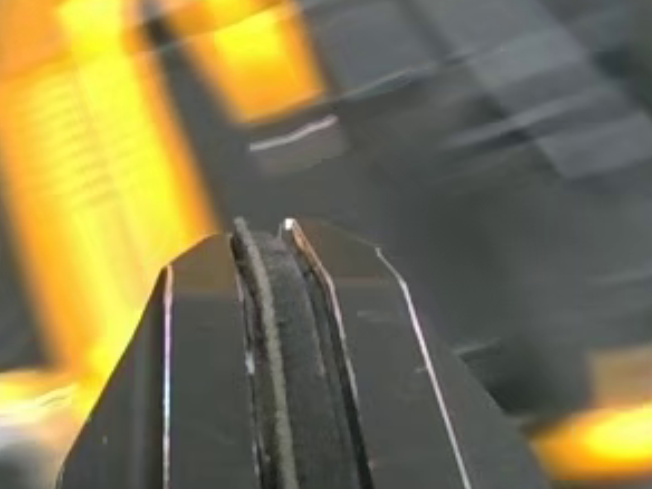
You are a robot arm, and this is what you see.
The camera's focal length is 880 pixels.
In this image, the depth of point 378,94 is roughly 19 cm.
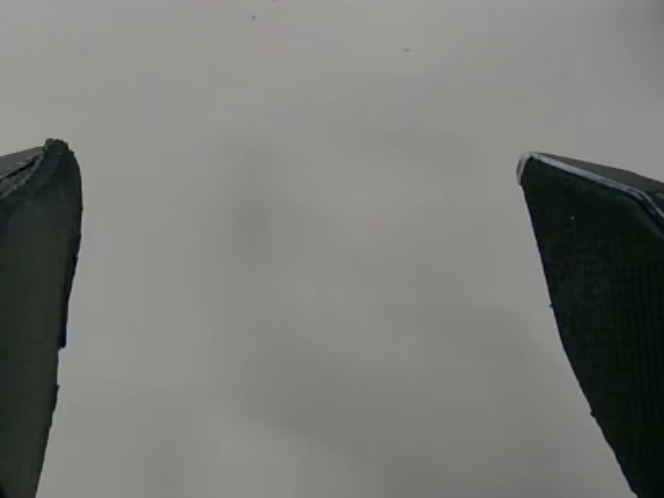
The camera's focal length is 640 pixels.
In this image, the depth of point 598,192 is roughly 8 cm.
